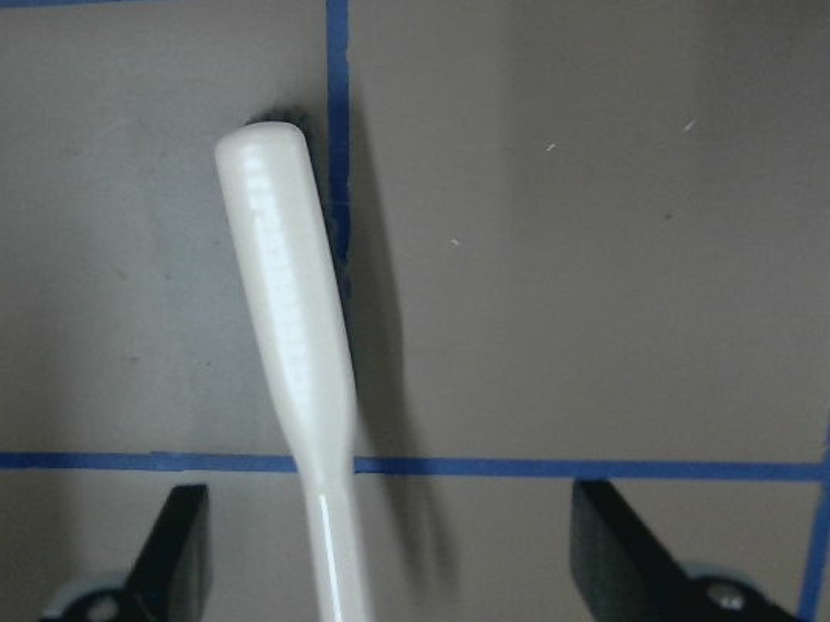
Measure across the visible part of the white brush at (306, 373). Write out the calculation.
True size ≈ 3.6 cm
Endpoints: (269, 382), (349, 364)
Apparent size = sqrt((349 - 269)^2 + (382 - 364)^2) = 82 px
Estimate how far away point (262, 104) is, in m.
0.338
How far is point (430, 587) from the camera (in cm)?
39.2
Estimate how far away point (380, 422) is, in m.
0.371
